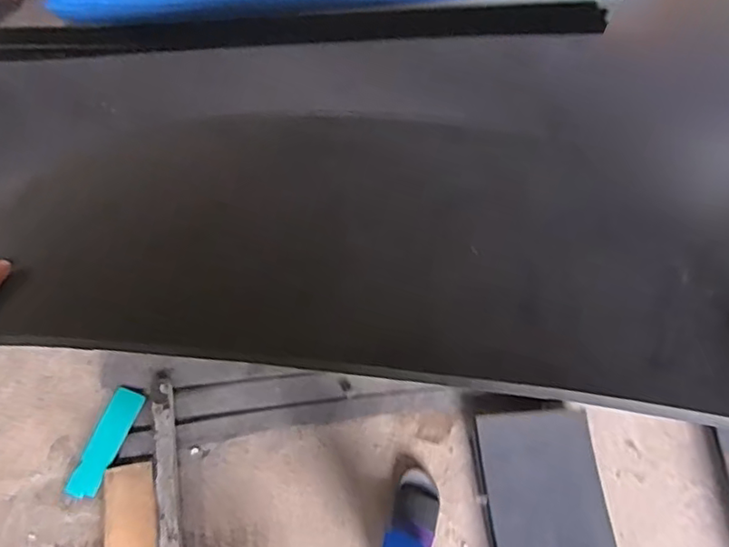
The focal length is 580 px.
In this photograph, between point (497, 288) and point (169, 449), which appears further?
point (169, 449)

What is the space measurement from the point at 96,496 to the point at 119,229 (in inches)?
45.14

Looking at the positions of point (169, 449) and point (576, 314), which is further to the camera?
point (169, 449)

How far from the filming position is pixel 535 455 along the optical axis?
143.5 cm

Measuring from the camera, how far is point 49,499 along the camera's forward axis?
142.6 centimetres

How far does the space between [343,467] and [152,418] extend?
1.666 feet

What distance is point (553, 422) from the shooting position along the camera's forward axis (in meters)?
1.454

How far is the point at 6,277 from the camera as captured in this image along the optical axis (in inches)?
19.08

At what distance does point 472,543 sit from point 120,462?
891 mm

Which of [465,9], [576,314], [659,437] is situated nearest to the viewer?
[576,314]

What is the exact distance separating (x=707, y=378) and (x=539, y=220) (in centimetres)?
17.6

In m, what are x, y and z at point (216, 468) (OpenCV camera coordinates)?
(-0.372, 0.489, 1.454)

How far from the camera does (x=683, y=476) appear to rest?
1431 millimetres

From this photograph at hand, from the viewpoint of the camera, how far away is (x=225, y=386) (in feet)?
5.032

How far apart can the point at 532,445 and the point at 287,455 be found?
617 millimetres

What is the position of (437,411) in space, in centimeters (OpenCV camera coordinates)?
(19.1, 35.9, 151.0)

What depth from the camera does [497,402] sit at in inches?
58.34

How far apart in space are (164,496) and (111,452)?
0.626 ft

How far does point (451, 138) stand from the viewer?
1.777 feet

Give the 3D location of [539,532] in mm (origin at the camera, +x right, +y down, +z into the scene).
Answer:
(412, 612, 1369)

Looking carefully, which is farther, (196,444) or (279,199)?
(196,444)

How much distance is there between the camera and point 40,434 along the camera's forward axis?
4.786 feet

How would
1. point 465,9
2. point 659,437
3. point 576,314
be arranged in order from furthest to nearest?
point 659,437 > point 465,9 > point 576,314
